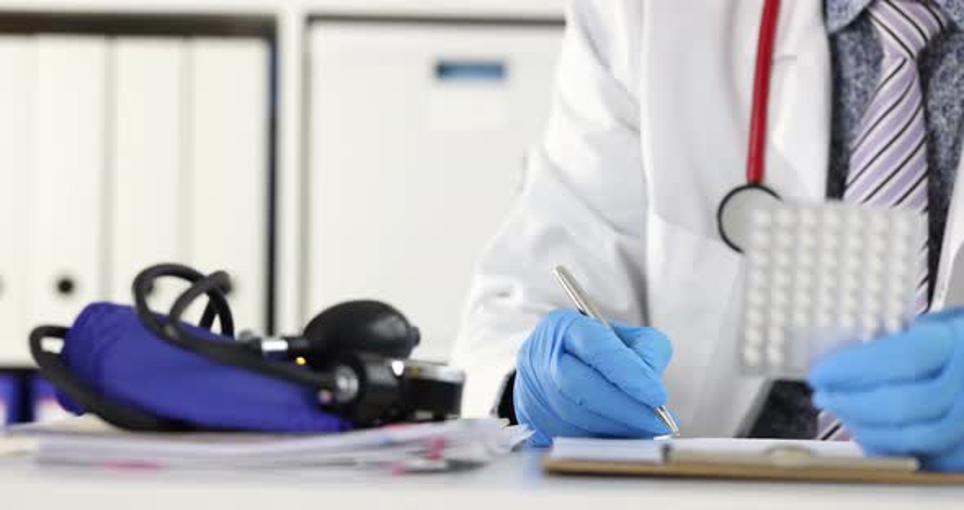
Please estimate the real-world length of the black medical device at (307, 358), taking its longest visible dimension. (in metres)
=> 0.250
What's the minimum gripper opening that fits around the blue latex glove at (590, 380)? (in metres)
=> 0.104
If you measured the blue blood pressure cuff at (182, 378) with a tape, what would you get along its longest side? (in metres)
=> 0.162
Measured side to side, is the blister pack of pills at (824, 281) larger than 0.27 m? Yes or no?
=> no
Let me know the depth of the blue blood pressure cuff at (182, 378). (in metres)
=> 1.089
